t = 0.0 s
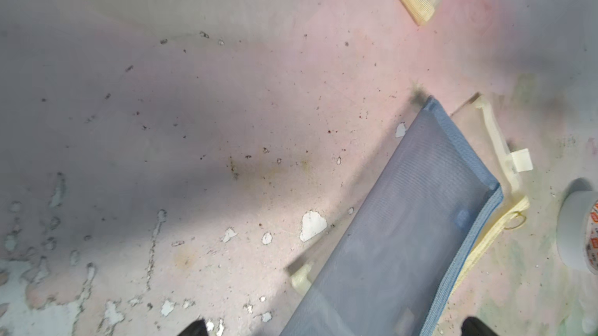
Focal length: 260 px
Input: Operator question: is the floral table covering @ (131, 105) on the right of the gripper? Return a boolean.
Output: false
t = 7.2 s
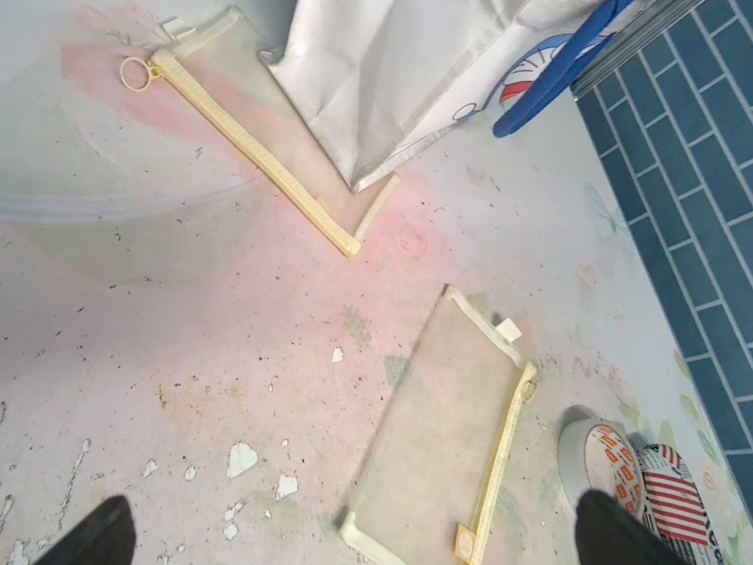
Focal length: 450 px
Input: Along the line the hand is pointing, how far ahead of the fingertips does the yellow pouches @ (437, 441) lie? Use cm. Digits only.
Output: 20.0
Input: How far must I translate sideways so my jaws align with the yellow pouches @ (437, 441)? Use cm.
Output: 6.8 right
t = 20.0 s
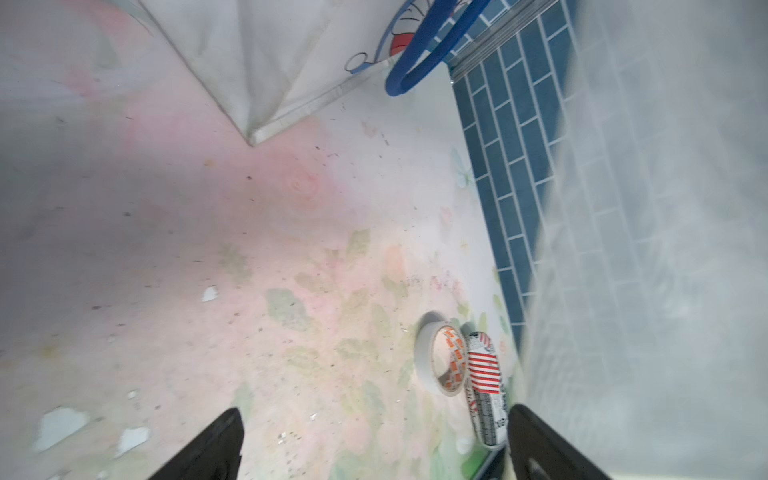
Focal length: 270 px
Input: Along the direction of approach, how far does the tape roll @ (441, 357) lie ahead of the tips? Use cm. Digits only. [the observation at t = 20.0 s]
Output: 22.9
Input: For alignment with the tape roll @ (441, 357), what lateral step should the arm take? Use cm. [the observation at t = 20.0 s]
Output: 9.6 right
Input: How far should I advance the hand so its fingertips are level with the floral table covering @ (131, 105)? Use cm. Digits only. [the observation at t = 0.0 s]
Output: 7.9
